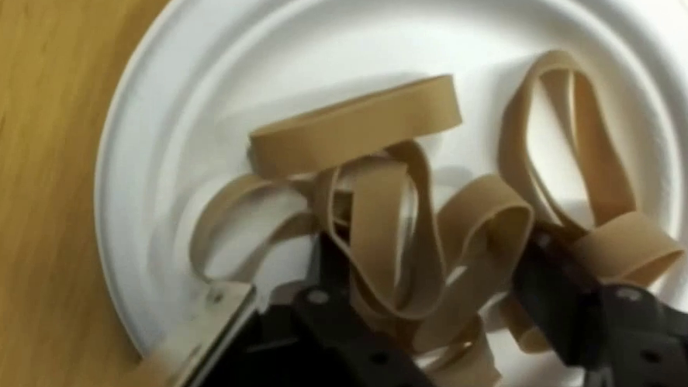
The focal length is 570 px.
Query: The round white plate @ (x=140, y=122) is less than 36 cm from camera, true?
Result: yes
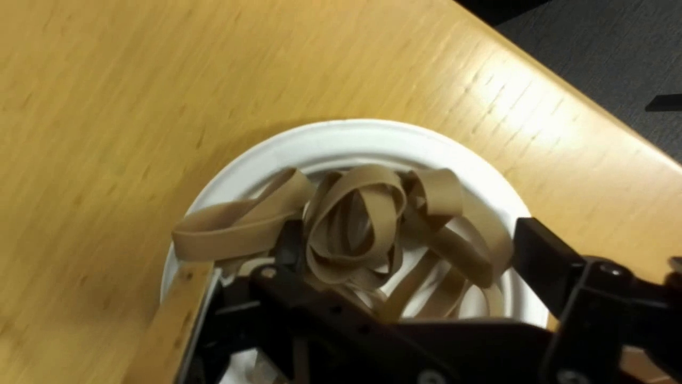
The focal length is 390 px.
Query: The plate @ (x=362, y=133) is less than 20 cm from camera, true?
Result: yes
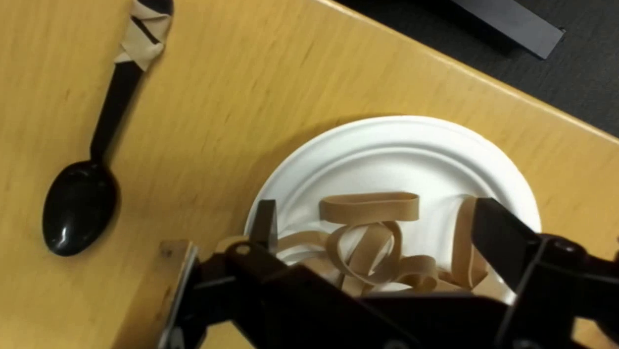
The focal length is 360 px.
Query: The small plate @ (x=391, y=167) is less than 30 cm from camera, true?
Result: yes
